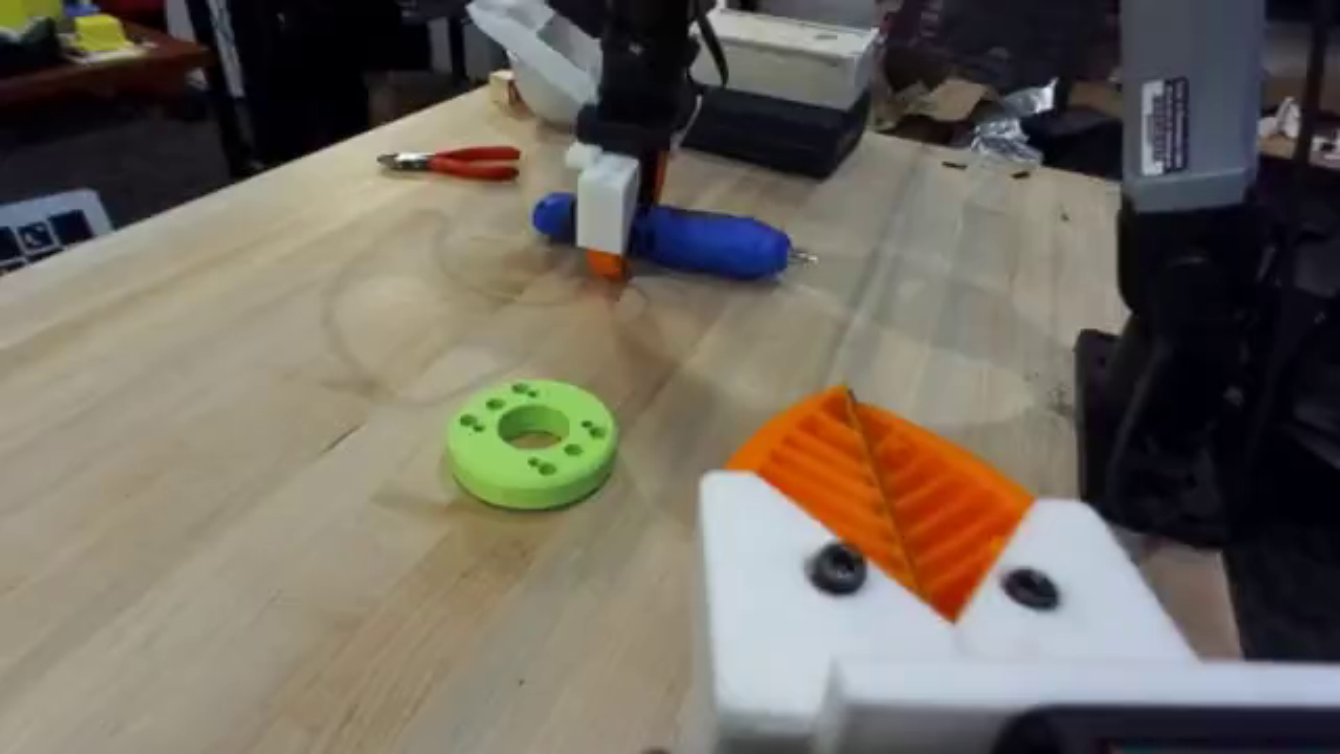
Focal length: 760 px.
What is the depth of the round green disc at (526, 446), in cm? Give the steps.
Real span ~ 8.4 cm
Edges: (447, 446), (614, 446)
Span in pixels = 614 - 447 = 167 px
Distance = focal length * real span / span in pixels = 760 * 8.4 / 167 = 38.2 cm
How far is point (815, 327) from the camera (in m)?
0.543
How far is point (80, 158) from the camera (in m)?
2.758
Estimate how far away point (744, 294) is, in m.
0.574
